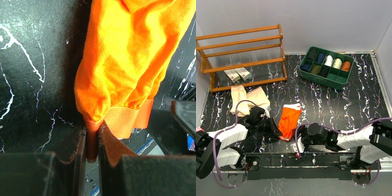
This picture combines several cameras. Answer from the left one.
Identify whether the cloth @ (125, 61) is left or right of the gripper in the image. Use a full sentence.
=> Measured against the claw, the cloth @ (125, 61) lies right.
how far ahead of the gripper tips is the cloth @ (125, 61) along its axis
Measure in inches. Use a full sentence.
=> In the gripper's forward direction, the gap from the tips to the cloth @ (125, 61) measures 0.3 in.
